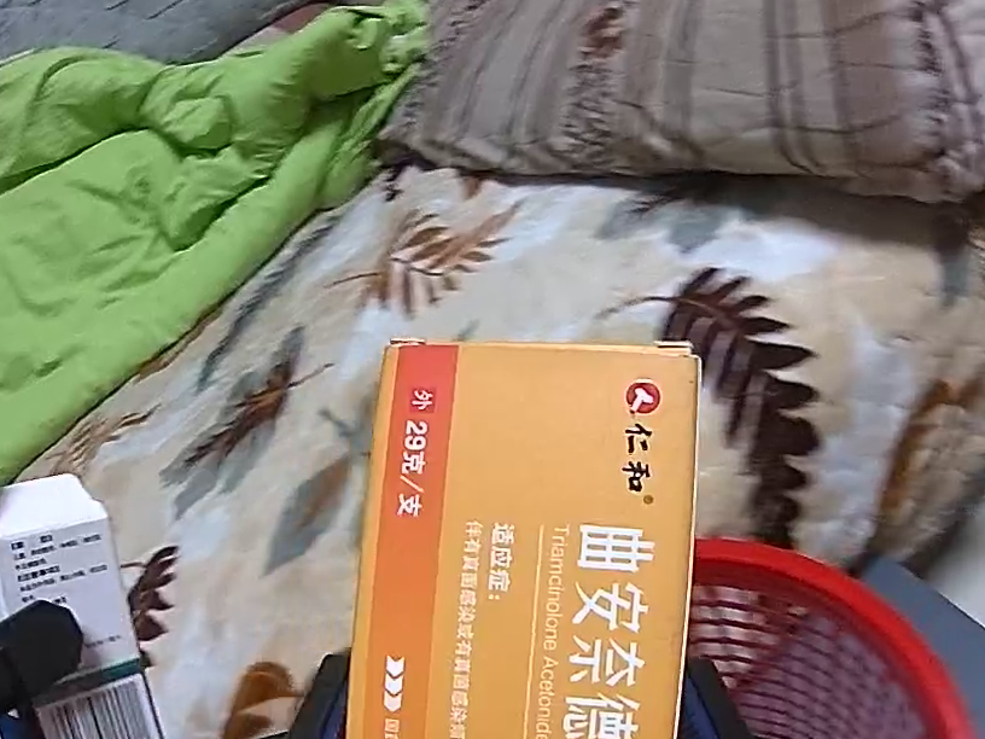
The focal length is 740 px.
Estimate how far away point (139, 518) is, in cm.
48.0
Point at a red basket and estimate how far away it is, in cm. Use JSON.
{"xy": [843, 673], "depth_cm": 24.5}
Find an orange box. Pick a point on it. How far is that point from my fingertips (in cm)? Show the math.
Where the fingertips would meet: pixel (519, 686), depth ≈ 12.9 cm
Orange box: pixel (541, 493), depth ≈ 9.9 cm
Ahead = object depth − fingertip depth = 9.9 − 12.9 = -3.0 cm
Right of the fingertips ≈ 0.3 cm
Down from the fingertips ≈ -3.5 cm
Distance = √(ahead² + right² + down²) = √((-3.0)² + 0.3² + (-3.5)²) = 4.6 cm
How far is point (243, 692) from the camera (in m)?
0.321
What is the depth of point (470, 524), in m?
0.100
